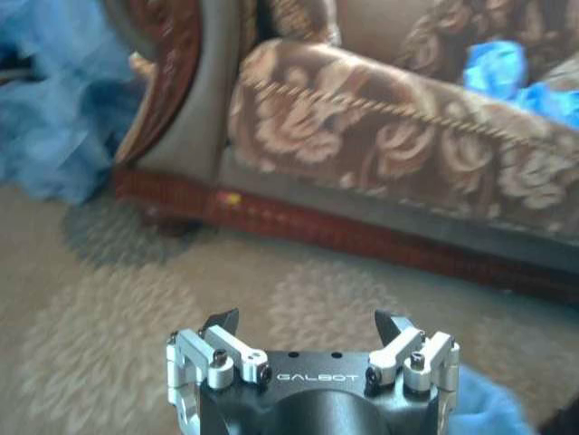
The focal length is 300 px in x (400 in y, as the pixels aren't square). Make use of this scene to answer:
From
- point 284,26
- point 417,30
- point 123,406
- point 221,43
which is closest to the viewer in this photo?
point 123,406

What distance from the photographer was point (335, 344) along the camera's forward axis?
0.752 meters

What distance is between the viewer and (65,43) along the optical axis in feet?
2.750

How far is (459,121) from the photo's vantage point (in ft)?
2.280

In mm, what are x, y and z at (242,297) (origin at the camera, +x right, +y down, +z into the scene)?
(-134, 153, 777)

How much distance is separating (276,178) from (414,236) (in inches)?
17.21

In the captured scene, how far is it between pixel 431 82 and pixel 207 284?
70.1cm

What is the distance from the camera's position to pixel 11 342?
556 millimetres

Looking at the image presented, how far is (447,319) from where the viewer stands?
0.919 m

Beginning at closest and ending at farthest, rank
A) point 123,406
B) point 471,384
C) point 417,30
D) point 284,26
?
point 471,384, point 123,406, point 284,26, point 417,30

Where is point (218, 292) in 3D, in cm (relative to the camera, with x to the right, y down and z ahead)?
(-19.7, 14.1, 76.9)

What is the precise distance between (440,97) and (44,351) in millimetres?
931

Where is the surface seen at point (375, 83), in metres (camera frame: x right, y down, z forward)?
(0.188, -0.234, 0.674)

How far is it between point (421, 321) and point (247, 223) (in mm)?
562

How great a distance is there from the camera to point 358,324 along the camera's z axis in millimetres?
821

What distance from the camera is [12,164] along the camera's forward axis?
82.1cm

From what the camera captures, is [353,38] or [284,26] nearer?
[284,26]

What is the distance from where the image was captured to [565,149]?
747 mm

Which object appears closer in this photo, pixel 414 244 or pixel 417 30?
pixel 414 244

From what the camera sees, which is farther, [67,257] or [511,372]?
[511,372]

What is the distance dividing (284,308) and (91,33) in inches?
31.88

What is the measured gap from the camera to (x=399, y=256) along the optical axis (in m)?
0.891

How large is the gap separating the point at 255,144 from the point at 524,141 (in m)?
0.658
